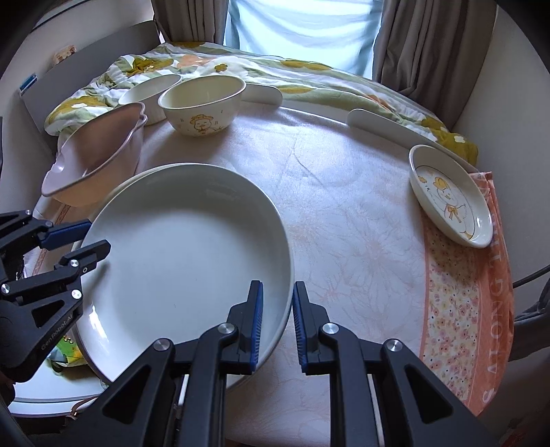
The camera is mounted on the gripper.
How much distance separates the camera from the small duck plate located at (x=450, y=196)? A rough figure will do.
Answer:
About 9 in from the camera.
In three-dimensional space, how far apart are the spot at (x=430, y=300) and the small duck plate located at (x=450, y=196)? A rough figure will do.
Answer:
Close to 7 in.
What distance separates the floral quilt located at (x=309, y=75) from the camera? A rough figure will do.
Answer:
The depth is 29 in.
Distance of the spot at (x=138, y=209) from the lens? A rough figure will do.
Answer:
6 in.
Less than 10 in between the lens and the spot at (x=410, y=93)? True or false?
Answer:
False
which one closer to camera, the spot at (x=207, y=226) or the spot at (x=371, y=90)?
Answer:
It looks like the spot at (x=207, y=226) is nearer.
Which one is deeper in the image, the spot at (x=327, y=116) or the spot at (x=430, y=300)?
Answer:
The spot at (x=327, y=116), it's more distant.
